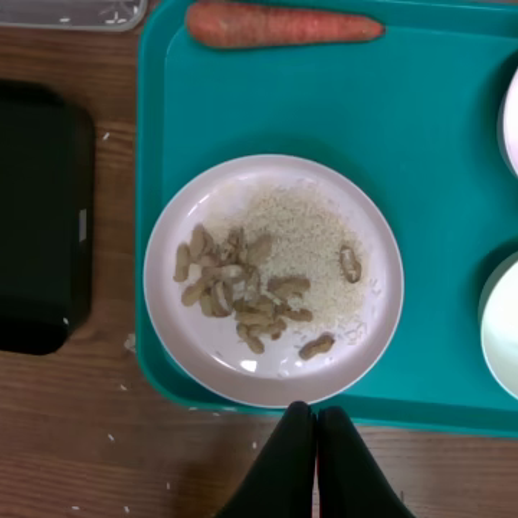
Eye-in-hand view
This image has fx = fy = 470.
In gripper coordinates, the offset from the fingertips to the carrot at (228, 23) is 57 mm to the left, 77 mm up and 259 mm forward.
The white plate at (269, 380) is positioned to the gripper's left.
The approach depth from the fingertips to the white plate at (269, 380) is about 214 mm.
